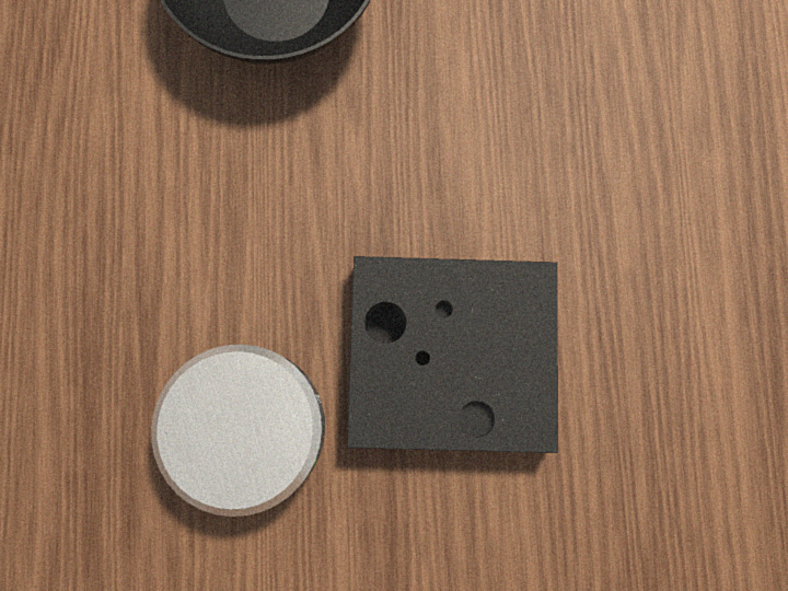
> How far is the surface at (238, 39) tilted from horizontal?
roughly 42°
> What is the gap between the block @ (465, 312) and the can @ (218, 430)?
roughly 0.5 in
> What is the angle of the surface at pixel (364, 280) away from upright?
roughly 90°
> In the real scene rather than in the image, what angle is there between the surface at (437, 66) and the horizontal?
roughly 0°
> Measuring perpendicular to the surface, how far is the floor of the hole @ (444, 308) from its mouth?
roughly 0.3 in
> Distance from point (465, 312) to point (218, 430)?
roughly 5.5 in
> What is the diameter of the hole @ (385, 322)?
roughly 0.9 in
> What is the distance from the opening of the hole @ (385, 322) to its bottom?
roughly 1.0 in
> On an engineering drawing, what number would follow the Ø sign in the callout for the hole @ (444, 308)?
roughly 0.4 in
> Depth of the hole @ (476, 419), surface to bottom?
roughly 0.2 in
